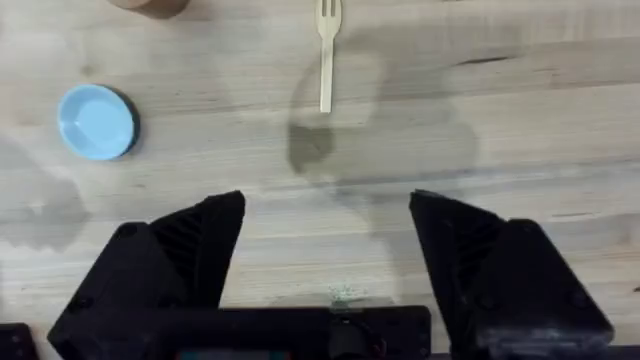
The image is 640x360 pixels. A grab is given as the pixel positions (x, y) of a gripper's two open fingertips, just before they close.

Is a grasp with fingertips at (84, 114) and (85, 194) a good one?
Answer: No

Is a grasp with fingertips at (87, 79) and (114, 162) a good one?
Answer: Yes

